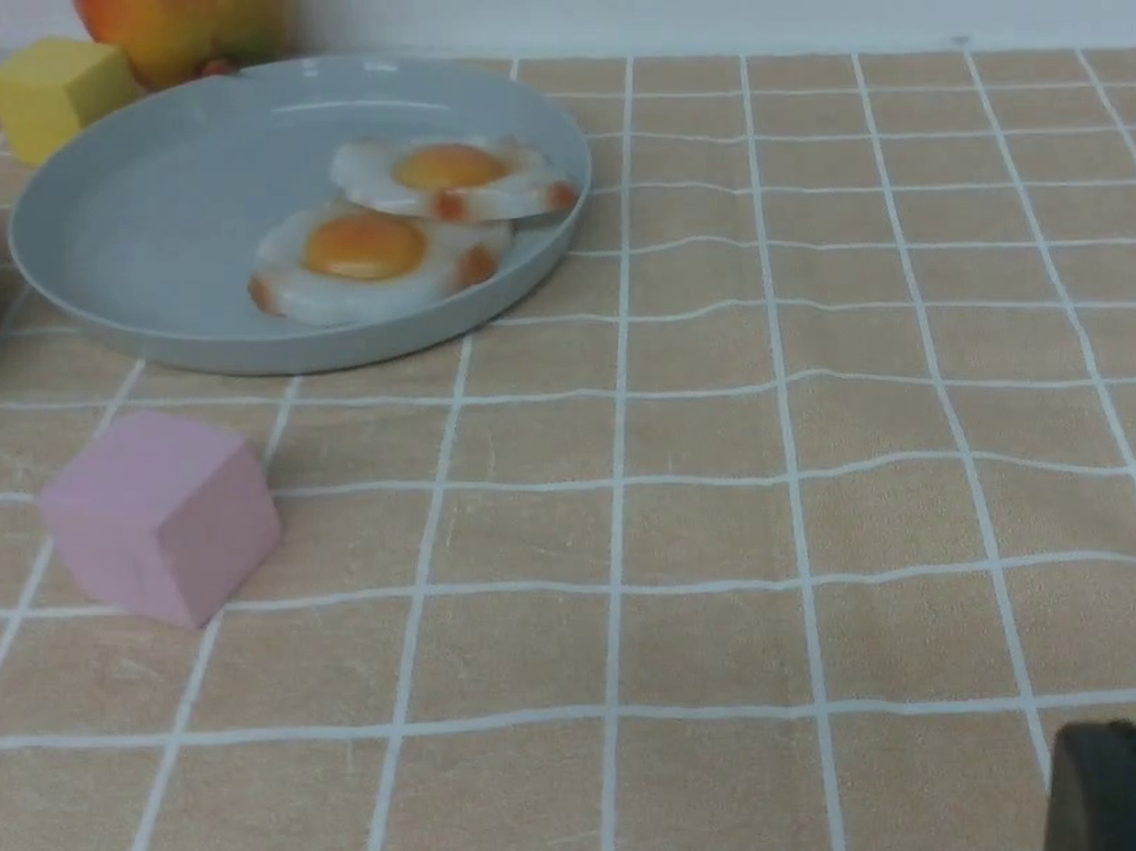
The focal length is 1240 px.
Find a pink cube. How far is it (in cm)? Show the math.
Pixel: (160, 515)
Opposite edges: (87, 593), (242, 438)
Span in pixels = √((242 − 87)² + (593 − 438)²) = 219 px
Real span ≈ 5.4 cm
Distance = focal length × real span ÷ span in pixels = 1240 × 5.4 ÷ 219 = 30.6 cm
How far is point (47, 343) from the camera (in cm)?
38.2
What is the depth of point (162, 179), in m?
0.446
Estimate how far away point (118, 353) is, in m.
0.377
